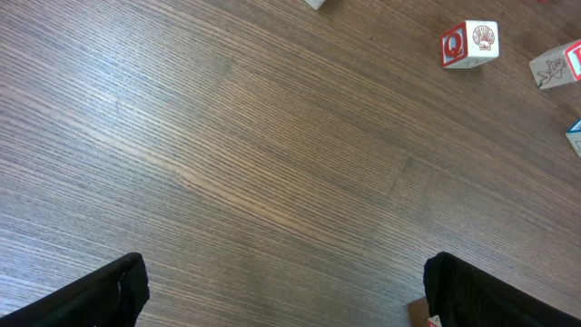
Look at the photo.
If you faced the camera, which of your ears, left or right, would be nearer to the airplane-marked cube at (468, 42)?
Left.
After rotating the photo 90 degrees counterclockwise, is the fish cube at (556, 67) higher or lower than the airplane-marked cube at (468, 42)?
Higher.
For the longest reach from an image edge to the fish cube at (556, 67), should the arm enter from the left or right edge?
Left.
